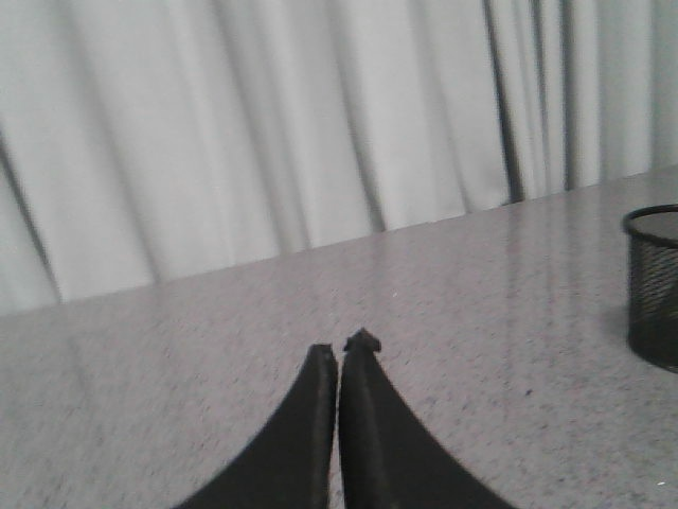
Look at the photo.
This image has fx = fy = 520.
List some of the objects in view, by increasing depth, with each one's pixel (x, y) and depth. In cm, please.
black mesh cup: [653, 231], 39.6 cm
white curtain: [145, 141], 61.9 cm

